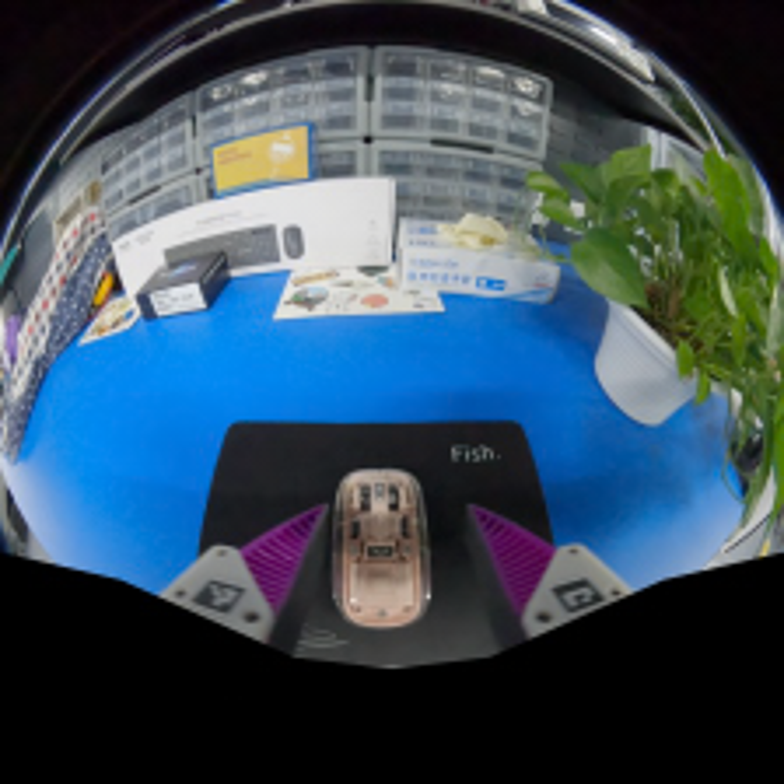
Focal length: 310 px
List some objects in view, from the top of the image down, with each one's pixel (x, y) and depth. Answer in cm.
yellow box: [278, 155], 29.5 cm
clear plastic drawer cabinet: [439, 183], 40.2 cm
white tissue box: [425, 260], 36.1 cm
small black box: [190, 285], 33.7 cm
sticker sheet: [365, 288], 40.0 cm
black mouse pad: [267, 474], 21.7 cm

